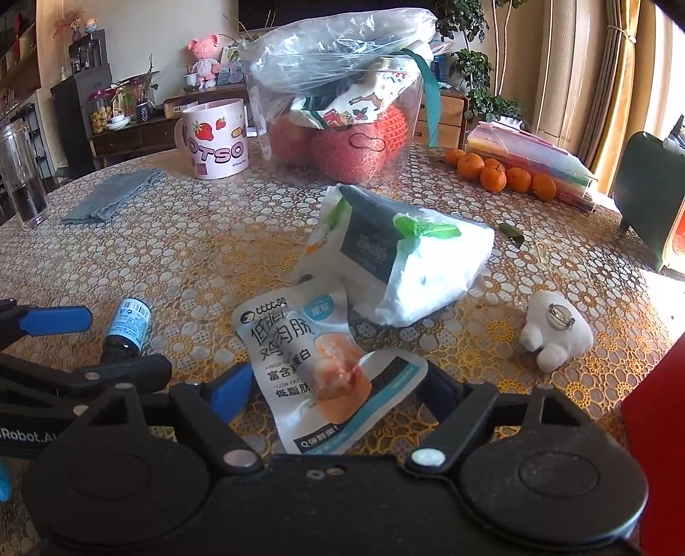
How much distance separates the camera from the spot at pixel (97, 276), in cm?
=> I'd say 23 cm.
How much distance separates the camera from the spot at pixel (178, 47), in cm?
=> I'd say 144 cm.
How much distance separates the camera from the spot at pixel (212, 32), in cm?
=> I'd say 136 cm.
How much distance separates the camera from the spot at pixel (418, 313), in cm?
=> I'd say 14 cm.
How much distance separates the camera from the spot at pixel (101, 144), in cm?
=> I'd say 168 cm.
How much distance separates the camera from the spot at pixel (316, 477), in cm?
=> I'd say 5 cm.
